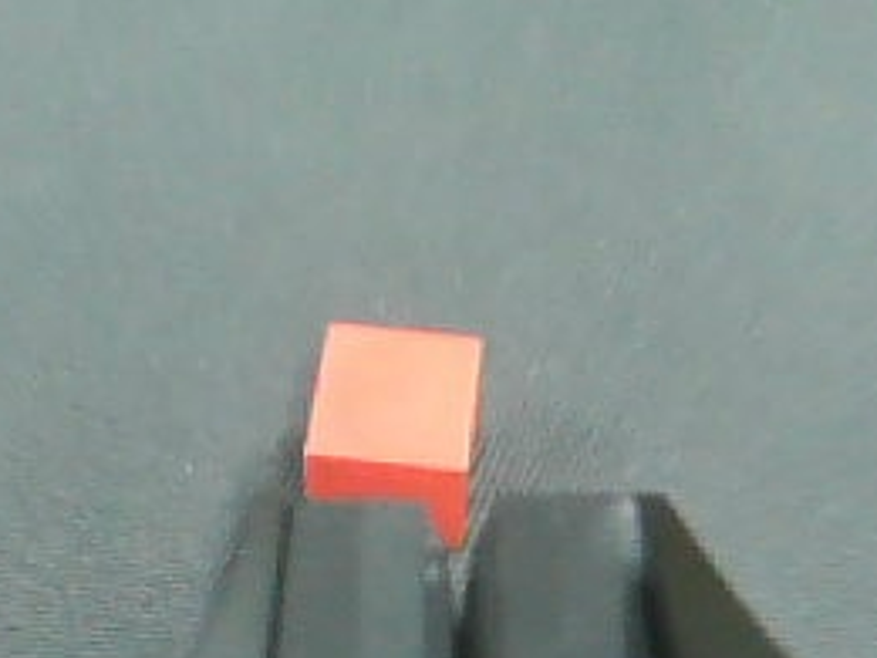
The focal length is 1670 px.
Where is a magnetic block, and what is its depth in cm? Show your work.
Pixel: (392, 430)
Endpoints: (311, 425), (472, 440)
Apparent size = √((472 - 311)² + (440 - 425)²) = 162 px
True size ≈ 3.5 cm
Distance from the camera = focal length × true size / apparent size = 1670 × 3.5 / 162 = 36.1 cm
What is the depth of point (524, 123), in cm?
46.4
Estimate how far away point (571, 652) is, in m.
0.10
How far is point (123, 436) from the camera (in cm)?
39.3
